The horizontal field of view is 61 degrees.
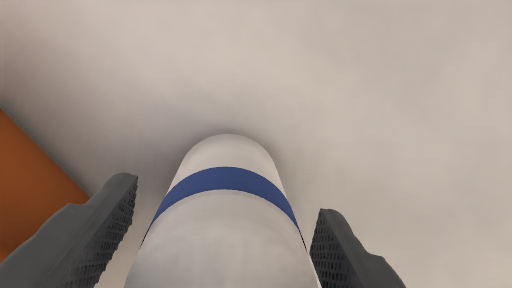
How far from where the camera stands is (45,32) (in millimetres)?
227

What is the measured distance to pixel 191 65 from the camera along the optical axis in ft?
0.77

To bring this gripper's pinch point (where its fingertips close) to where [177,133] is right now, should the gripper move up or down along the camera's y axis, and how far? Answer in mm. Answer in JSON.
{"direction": "up", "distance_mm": 39}

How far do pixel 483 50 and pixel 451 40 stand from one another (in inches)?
0.76

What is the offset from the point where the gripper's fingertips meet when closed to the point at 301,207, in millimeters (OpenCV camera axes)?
(40, 3, 48)

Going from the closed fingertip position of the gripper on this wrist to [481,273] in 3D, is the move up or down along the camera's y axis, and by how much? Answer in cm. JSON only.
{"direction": "down", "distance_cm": 4.6}

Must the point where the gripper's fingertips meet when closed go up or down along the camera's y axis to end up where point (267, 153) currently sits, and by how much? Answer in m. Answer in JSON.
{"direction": "up", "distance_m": 0.028}

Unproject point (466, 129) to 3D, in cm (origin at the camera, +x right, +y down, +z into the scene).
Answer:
(12.0, -0.8, 24.9)

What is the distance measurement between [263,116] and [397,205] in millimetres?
95

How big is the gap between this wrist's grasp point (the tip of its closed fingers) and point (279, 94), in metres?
0.07

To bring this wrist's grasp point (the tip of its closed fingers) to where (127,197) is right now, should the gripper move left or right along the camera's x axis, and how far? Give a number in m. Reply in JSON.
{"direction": "left", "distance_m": 0.039}

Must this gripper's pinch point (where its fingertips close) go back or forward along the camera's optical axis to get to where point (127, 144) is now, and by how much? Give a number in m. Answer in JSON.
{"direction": "forward", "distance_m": 0.036}

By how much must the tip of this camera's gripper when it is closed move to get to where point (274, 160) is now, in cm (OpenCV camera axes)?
(2.4, -2.4, 4.2)

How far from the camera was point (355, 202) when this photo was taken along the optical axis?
25.4cm

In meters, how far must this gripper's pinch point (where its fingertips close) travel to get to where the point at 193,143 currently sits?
0.06

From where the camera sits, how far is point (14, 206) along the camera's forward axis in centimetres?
18.1

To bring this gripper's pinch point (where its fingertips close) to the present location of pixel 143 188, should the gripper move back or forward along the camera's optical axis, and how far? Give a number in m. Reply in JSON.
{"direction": "forward", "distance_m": 0.041}

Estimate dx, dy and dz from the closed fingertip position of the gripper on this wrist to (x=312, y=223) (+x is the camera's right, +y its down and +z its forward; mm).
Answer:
(47, 13, 51)

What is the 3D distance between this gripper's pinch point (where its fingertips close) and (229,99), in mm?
67
